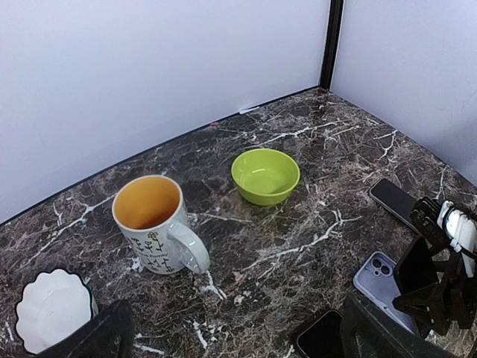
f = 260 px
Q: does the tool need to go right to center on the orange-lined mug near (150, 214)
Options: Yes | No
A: No
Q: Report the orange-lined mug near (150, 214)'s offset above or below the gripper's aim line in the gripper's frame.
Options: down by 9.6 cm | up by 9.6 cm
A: down by 9.6 cm
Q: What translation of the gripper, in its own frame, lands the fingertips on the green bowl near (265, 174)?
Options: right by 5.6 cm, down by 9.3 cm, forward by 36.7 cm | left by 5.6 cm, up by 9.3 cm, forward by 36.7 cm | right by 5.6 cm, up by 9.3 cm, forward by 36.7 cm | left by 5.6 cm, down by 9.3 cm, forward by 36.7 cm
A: right by 5.6 cm, down by 9.3 cm, forward by 36.7 cm
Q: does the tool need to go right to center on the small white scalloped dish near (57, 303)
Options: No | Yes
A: No
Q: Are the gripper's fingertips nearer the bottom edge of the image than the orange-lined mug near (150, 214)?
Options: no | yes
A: yes
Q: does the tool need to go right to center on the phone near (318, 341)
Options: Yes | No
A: Yes
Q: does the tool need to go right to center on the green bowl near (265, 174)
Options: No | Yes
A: Yes
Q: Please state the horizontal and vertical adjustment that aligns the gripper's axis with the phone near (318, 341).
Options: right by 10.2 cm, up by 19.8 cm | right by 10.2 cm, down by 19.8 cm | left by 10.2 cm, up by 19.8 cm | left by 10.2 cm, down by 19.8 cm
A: right by 10.2 cm, down by 19.8 cm
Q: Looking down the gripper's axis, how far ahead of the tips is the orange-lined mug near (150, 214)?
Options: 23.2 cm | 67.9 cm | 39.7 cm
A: 23.2 cm
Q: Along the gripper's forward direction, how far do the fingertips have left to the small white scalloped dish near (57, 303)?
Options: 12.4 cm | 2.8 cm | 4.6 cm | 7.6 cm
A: 12.4 cm
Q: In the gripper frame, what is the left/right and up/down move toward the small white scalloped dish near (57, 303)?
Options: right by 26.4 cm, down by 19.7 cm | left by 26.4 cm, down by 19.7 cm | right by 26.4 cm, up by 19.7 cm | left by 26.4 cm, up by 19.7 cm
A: left by 26.4 cm, down by 19.7 cm
